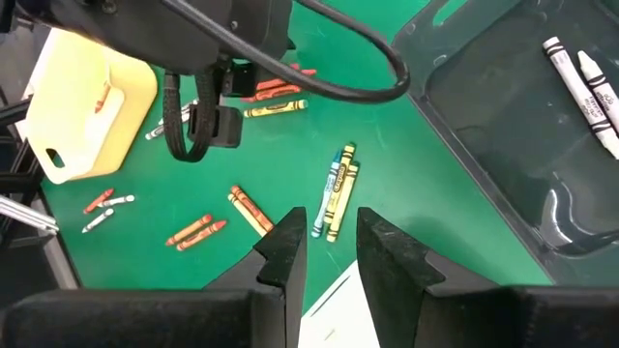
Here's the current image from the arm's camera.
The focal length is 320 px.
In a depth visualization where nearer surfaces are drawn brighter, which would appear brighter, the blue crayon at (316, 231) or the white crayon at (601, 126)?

the white crayon

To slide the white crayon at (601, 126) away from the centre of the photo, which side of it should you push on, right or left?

left

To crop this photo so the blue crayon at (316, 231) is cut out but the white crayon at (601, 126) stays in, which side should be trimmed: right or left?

left

